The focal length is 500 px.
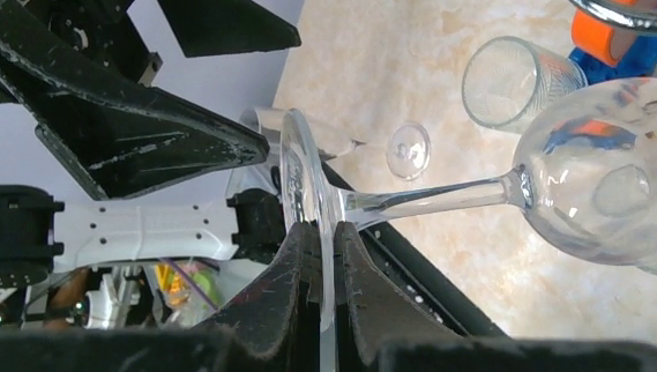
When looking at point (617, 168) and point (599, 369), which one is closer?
point (599, 369)

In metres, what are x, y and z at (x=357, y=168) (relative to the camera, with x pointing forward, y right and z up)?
(0.665, 0.039, 0.025)

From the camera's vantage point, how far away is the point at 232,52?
30.6cm

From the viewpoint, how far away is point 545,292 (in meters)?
0.442

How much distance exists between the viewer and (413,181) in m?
0.579

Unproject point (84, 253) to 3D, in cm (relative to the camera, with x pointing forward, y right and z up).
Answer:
(52.7, -25.3, -7.0)

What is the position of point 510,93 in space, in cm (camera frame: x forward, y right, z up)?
(35.0, 13.0, 6.6)

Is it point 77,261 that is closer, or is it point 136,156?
point 136,156

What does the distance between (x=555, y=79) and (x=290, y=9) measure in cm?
60.5

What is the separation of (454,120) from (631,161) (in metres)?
0.387

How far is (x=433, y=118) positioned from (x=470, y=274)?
175mm

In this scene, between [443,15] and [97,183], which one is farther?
[443,15]

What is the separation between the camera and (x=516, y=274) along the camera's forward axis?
0.467 metres

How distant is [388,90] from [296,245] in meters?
0.528

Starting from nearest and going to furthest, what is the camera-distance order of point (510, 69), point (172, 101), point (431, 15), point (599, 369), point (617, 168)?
point (599, 369) < point (617, 168) < point (172, 101) < point (510, 69) < point (431, 15)

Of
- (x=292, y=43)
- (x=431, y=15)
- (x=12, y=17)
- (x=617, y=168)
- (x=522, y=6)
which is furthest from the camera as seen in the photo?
(x=431, y=15)

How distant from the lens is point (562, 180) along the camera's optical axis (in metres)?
0.161

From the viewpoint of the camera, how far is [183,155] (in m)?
0.233

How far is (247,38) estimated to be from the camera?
29.6cm

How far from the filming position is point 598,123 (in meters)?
0.159

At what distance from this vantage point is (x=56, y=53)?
7.62 inches

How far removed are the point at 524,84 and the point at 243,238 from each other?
0.391m

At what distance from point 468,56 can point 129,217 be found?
0.409 metres
